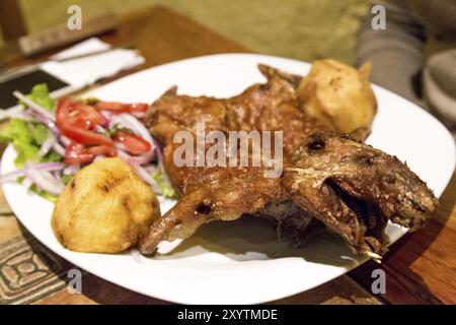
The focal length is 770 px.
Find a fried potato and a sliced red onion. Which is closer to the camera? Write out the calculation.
Fried potato: pixel (104, 208), depth ≈ 47.0 cm
Sliced red onion: pixel (33, 106), depth ≈ 59.5 cm
Comparison: 47.0 < 59.5
Answer: fried potato
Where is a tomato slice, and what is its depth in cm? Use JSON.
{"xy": [80, 123], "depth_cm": 57.6}
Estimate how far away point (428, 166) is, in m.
0.503
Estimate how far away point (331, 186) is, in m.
0.441
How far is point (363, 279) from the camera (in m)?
0.475
